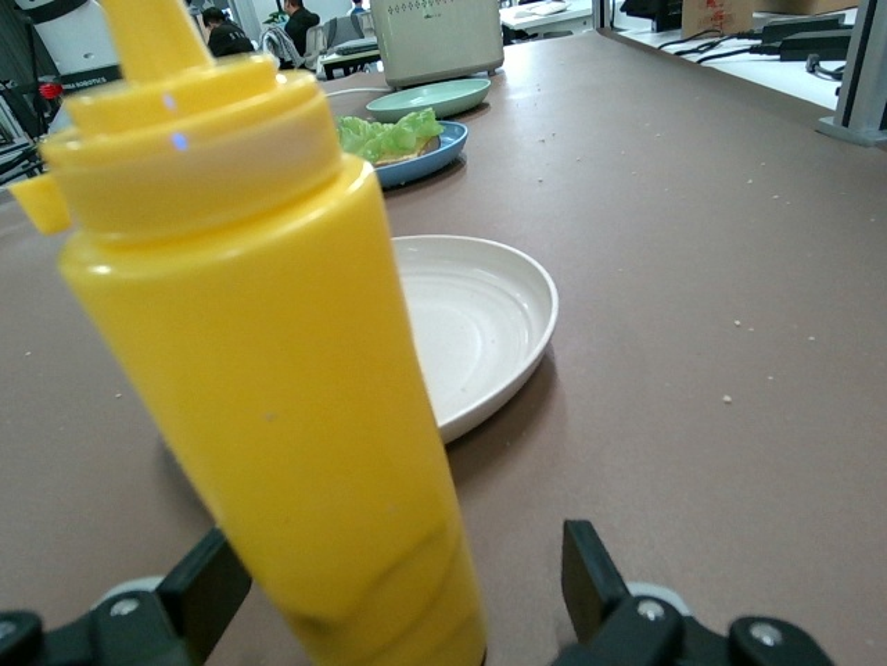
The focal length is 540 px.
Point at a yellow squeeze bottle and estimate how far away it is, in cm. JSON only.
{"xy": [226, 260], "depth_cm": 6.3}
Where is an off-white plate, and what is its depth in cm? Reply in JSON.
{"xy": [481, 299], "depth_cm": 29.9}
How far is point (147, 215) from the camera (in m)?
0.06
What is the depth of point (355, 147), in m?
0.56
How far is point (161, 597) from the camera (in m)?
0.11
